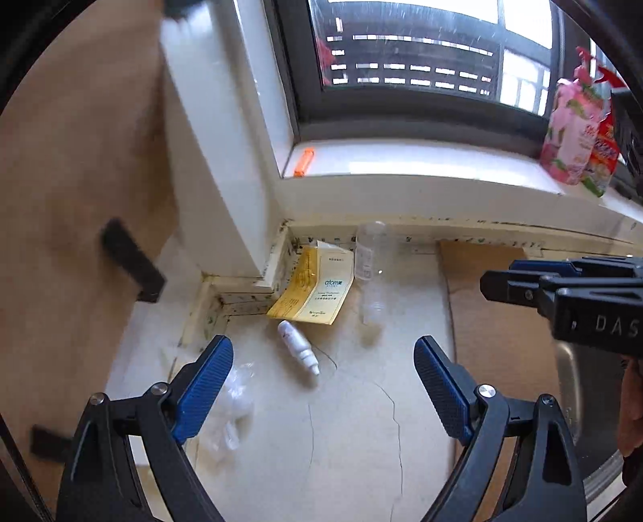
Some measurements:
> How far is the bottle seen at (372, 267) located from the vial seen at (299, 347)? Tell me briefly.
About 5.8 inches.
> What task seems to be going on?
Picking up or tidying items on a counter
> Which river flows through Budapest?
The Danube flows through Budapest.
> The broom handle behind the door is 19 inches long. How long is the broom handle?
19 inches
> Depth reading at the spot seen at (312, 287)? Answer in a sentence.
I'd say 11.7 inches.
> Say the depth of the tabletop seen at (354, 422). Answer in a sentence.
That's 8.7 inches.
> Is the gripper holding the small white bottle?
No, the small white bottle is lying on the counter between the open jaws.
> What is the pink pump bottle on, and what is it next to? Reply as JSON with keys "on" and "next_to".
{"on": "windowsill", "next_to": "red spray bottle"}
